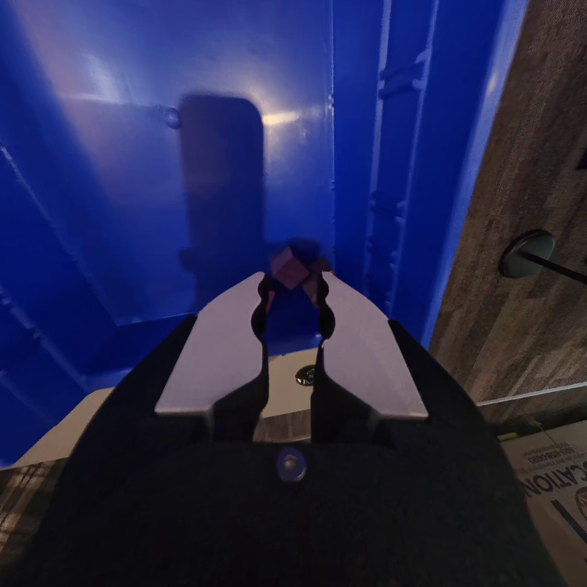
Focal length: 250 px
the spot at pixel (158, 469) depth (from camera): 4.8 cm.
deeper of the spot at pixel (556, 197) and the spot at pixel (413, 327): The spot at pixel (556, 197).
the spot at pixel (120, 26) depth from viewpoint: 11.6 cm.
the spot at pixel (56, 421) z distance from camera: 14.4 cm.
